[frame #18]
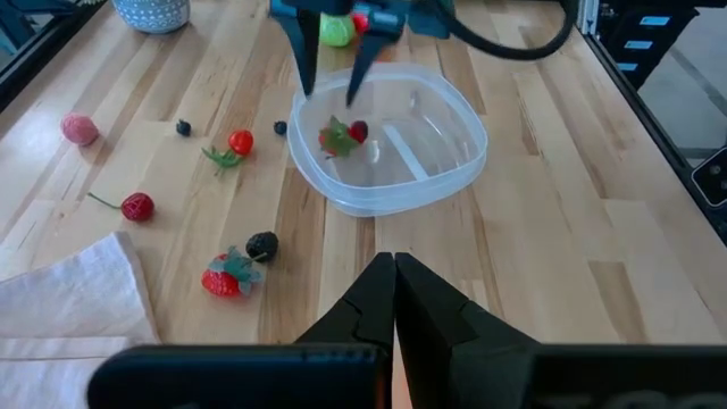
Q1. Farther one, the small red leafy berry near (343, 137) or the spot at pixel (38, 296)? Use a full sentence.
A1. Between the small red leafy berry near (343, 137) and the spot at pixel (38, 296), the more distant from the lens is the small red leafy berry near (343, 137).

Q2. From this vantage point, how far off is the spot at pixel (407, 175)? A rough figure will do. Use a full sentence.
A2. The distance from the camera to the spot at pixel (407, 175) is 366 mm.

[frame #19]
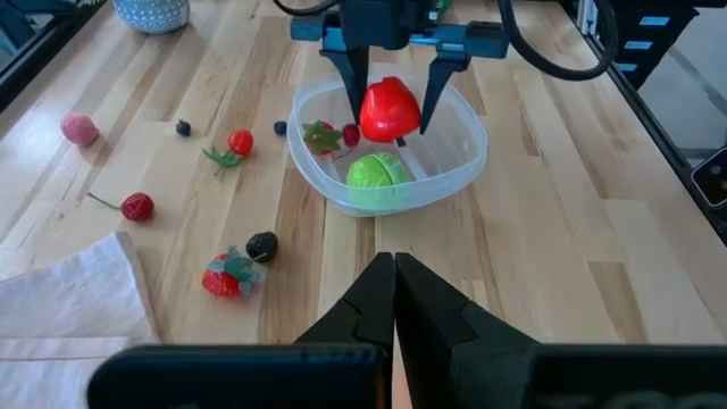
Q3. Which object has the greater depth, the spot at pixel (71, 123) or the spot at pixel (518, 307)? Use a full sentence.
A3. In this photo, of the spot at pixel (71, 123) and the spot at pixel (518, 307), the more distant one is the spot at pixel (71, 123).

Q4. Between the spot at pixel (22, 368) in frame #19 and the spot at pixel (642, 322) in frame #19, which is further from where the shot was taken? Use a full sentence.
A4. Of the spot at pixel (642, 322) in frame #19 and the spot at pixel (22, 368) in frame #19, the camera is farther from the spot at pixel (642, 322) in frame #19.

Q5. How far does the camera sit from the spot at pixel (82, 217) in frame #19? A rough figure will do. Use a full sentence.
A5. The camera is separated from the spot at pixel (82, 217) in frame #19 by 322 mm.

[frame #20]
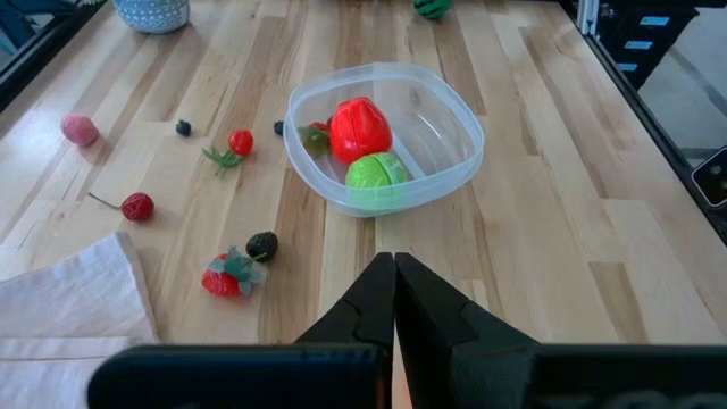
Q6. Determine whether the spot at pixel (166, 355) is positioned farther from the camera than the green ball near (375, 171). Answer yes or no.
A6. no

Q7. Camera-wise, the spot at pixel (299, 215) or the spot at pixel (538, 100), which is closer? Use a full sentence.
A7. Of the spot at pixel (299, 215) and the spot at pixel (538, 100), the one in front from the camera's view is the spot at pixel (299, 215).

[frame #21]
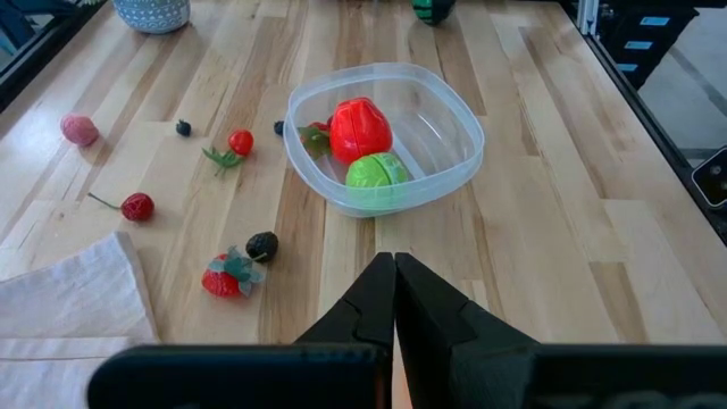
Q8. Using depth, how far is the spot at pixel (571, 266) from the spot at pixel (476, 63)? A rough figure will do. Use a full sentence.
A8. The 3D distance between the spot at pixel (571, 266) and the spot at pixel (476, 63) comes to 309 mm.

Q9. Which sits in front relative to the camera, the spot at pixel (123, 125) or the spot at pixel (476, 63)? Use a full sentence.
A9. Of the spot at pixel (123, 125) and the spot at pixel (476, 63), nearest the camera position is the spot at pixel (123, 125).

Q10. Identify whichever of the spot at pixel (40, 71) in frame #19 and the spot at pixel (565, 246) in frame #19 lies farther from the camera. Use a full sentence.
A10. Between the spot at pixel (40, 71) in frame #19 and the spot at pixel (565, 246) in frame #19, the one lying at greater depth is the spot at pixel (40, 71) in frame #19.

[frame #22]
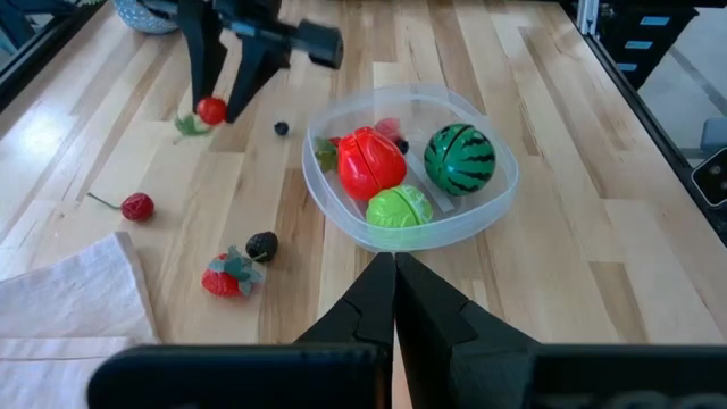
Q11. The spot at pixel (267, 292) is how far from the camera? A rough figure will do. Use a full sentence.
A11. The spot at pixel (267, 292) has a depth from the camera of 286 mm.

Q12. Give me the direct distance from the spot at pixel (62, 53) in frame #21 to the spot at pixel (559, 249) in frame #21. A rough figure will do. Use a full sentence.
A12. From the spot at pixel (62, 53) in frame #21 to the spot at pixel (559, 249) in frame #21 it is 631 mm.

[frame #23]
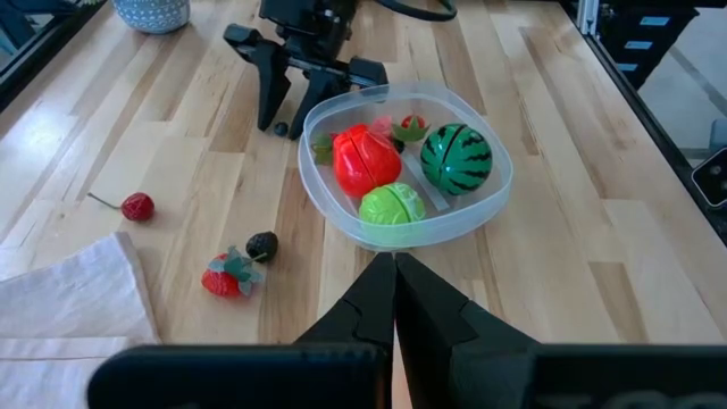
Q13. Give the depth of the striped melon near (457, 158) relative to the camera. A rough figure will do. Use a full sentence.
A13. The striped melon near (457, 158) sits 301 mm from the camera.

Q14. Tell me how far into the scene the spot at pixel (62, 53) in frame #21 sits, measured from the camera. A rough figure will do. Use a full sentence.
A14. The estimated depth of the spot at pixel (62, 53) in frame #21 from the camera is 474 mm.

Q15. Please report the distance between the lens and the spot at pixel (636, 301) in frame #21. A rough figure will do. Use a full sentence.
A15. The spot at pixel (636, 301) in frame #21 sits 294 mm from the camera.

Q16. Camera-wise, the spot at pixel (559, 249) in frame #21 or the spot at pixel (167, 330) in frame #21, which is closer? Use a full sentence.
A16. Out of the spot at pixel (559, 249) in frame #21 and the spot at pixel (167, 330) in frame #21, closest to the camera is the spot at pixel (167, 330) in frame #21.

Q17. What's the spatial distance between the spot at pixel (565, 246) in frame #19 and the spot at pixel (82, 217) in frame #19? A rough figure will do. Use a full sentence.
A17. The spot at pixel (565, 246) in frame #19 and the spot at pixel (82, 217) in frame #19 sit about 428 mm from each other.

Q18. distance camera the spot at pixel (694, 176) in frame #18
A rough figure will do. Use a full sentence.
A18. Measured from the camera, the spot at pixel (694, 176) in frame #18 is 366 mm away.

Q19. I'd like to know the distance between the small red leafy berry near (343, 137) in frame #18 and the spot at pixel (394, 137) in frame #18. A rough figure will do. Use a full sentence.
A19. The actual distance between the small red leafy berry near (343, 137) in frame #18 and the spot at pixel (394, 137) in frame #18 is close to 60 mm.

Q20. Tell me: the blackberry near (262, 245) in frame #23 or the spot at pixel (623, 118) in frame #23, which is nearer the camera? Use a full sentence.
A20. From the camera's viewpoint, the closer of the blackberry near (262, 245) in frame #23 and the spot at pixel (623, 118) in frame #23 is the blackberry near (262, 245) in frame #23.

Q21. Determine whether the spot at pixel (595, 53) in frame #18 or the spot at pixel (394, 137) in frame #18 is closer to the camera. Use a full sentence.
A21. Of the spot at pixel (595, 53) in frame #18 and the spot at pixel (394, 137) in frame #18, the one in front from the camera's view is the spot at pixel (394, 137) in frame #18.

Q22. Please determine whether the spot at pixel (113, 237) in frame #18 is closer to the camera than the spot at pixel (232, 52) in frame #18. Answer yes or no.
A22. yes

